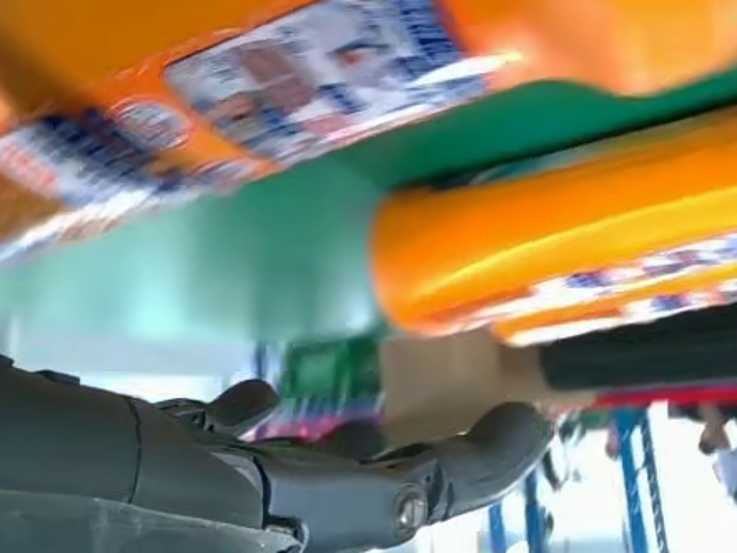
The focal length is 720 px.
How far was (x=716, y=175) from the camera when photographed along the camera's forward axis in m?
0.285

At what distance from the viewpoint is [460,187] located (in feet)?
1.155

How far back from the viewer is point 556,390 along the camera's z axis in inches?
32.48

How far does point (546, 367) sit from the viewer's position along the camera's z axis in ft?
2.686
